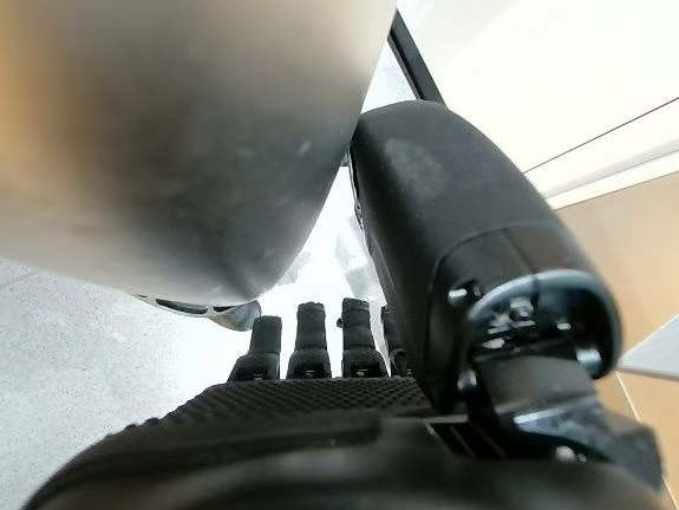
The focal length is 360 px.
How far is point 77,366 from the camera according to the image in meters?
0.623

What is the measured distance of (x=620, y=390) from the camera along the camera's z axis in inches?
26.42

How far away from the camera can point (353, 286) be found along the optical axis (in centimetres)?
69.6

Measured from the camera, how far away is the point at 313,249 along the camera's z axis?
0.686 m

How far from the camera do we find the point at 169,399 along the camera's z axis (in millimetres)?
650

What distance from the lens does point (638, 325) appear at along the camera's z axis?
57.2 cm

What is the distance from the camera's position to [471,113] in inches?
26.33

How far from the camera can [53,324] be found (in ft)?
2.041

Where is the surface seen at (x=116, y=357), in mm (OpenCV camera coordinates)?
(-391, 178, 637)

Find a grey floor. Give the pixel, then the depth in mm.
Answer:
(46,340), 618 mm

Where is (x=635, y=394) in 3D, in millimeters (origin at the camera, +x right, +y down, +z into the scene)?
(510, 241, 638)
